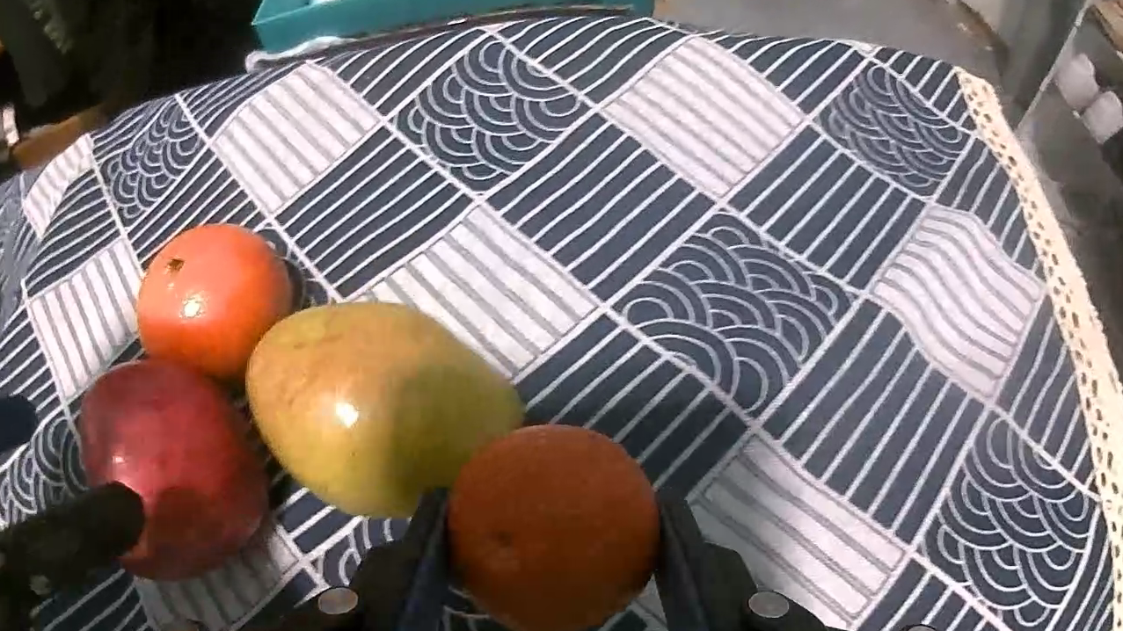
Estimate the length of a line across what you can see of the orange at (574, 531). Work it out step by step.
Physical size ≈ 4.0 cm
Endpoints: (448, 531), (659, 531)
Size in pixels = 659 - 448 = 211 px
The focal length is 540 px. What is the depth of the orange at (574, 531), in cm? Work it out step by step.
Depth = focal length · physical size / size in pixels = 540 · 4.0 / 211 = 10.2 cm
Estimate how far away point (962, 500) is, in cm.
15.3
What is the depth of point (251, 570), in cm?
16.5
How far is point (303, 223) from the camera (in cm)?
23.1
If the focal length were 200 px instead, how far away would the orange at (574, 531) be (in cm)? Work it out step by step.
Depth = focal length · physical size / size in pixels = 200 · 4.0 / 211 = 3.8 cm
